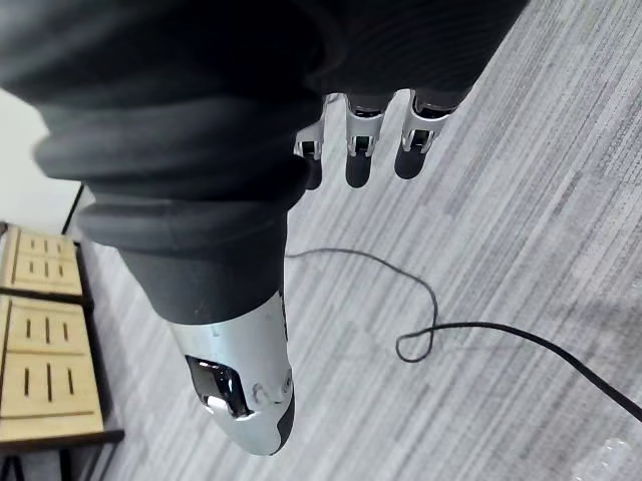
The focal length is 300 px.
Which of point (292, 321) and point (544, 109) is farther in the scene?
point (292, 321)

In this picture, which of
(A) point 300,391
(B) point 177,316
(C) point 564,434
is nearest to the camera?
(B) point 177,316

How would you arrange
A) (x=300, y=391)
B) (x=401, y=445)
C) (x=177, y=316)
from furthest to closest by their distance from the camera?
(x=300, y=391) > (x=401, y=445) > (x=177, y=316)

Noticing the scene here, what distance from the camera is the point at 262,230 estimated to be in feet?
0.211

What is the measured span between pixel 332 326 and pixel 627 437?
61.4 centimetres

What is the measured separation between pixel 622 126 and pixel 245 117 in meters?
0.755

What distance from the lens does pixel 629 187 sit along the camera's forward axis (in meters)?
0.493

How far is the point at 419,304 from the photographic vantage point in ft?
2.310

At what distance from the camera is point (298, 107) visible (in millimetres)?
58

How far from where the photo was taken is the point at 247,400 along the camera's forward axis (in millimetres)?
83

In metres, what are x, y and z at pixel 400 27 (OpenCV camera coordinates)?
(0.018, -0.047, 0.062)

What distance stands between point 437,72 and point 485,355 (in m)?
0.636

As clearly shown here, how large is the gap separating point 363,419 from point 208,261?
2.610 ft

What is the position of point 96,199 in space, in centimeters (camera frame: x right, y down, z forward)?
(-4.3, -1.0, 6.0)

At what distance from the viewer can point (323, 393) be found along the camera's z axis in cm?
84.1

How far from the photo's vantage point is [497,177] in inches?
25.70

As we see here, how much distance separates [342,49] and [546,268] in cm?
64.9

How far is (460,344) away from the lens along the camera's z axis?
2.024 feet

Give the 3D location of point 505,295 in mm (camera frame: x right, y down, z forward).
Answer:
(372, 84, 584)

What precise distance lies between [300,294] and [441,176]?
566mm

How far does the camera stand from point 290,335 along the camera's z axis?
101.3cm

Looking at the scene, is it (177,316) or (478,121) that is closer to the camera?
(177,316)

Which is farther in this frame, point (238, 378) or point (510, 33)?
point (510, 33)
